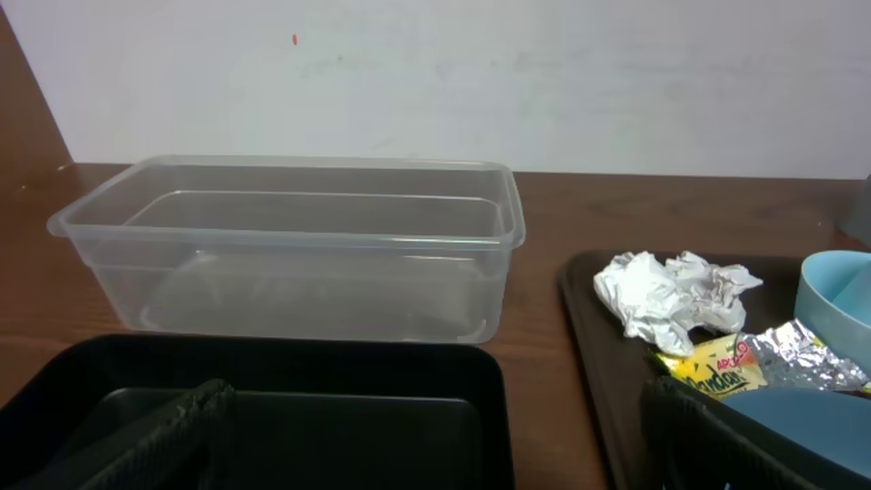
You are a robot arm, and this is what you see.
Which side of the light blue cup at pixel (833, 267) do I put my fingers on to slide it closer to the gripper, left or right, in the camera view?
right
Measured horizontally, which side edge of the photo is a longer distance from the light blue cup: right or left?
left
